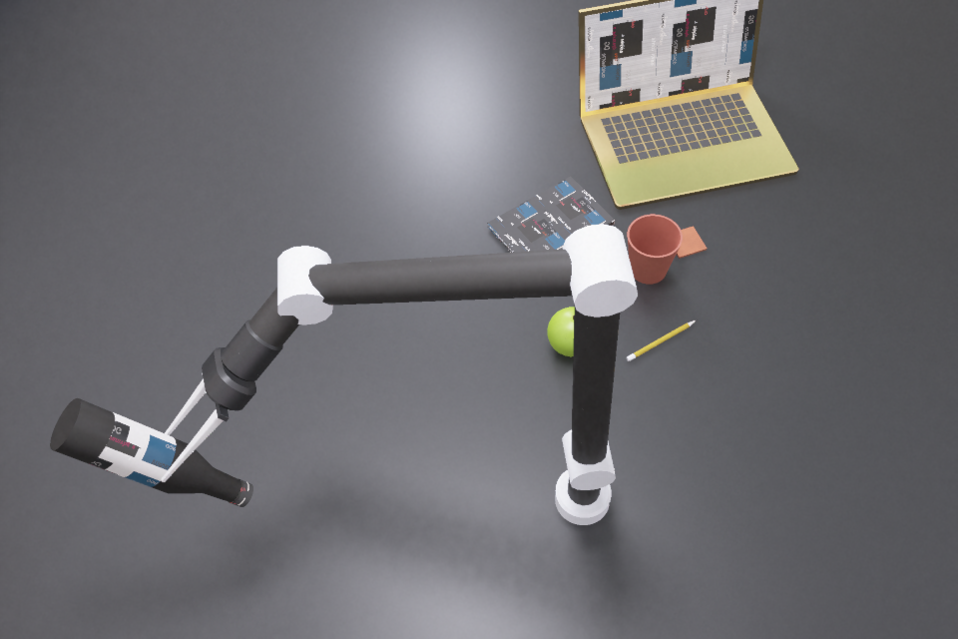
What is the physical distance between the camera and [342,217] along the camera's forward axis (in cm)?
161.6

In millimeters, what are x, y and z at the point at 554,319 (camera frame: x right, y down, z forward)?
(113, -1, 1419)

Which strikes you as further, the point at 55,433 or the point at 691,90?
the point at 691,90

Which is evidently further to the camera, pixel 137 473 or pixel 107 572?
pixel 107 572

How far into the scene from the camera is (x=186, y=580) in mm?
1275

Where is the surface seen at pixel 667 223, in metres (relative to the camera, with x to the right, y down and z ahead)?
(0.296, -0.151, 1.485)

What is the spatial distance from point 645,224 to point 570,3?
2.096 ft

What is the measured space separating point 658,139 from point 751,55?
9.25 inches

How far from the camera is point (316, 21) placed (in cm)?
189.7

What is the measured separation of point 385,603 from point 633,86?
992 mm

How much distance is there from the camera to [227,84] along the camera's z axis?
71.05 inches

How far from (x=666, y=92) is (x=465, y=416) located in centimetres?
73.4

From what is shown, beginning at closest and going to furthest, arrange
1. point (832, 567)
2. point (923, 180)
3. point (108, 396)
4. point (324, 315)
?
point (324, 315) → point (832, 567) → point (108, 396) → point (923, 180)

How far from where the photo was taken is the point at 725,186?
5.305 feet

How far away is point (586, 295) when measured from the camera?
2.755 ft

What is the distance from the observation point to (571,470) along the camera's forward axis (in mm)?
1184

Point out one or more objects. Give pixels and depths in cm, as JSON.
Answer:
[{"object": "pen", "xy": [660, 340], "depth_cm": 145.2}, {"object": "tile", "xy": [691, 243], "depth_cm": 155.8}]

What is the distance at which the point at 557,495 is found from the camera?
1.292 m
